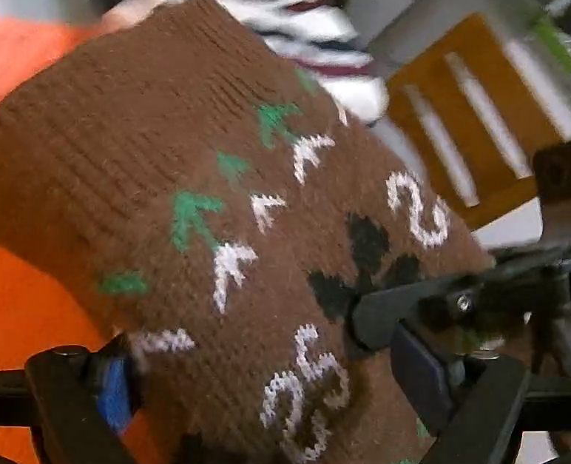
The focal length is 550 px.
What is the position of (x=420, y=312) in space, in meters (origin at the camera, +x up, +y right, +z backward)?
(-0.026, 0.043, -0.172)

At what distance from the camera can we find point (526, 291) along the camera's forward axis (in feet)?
0.557

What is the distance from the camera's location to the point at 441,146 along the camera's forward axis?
106.4 centimetres

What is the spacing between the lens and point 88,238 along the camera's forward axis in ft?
0.429

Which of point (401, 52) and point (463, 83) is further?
point (401, 52)

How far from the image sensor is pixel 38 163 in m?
0.131

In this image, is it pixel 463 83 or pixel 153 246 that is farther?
pixel 463 83

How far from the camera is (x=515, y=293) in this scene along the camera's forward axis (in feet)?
0.559

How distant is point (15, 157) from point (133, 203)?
0.114ft

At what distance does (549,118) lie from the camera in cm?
93.5

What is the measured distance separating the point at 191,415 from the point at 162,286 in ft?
0.108

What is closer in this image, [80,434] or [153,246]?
[80,434]

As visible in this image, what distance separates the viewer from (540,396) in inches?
3.45

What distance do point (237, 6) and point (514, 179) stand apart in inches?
28.59

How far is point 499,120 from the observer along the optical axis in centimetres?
99.7

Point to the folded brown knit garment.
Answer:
(214, 212)

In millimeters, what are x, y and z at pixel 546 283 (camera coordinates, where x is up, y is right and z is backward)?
(-18, 86, -169)

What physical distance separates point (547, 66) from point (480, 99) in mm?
704
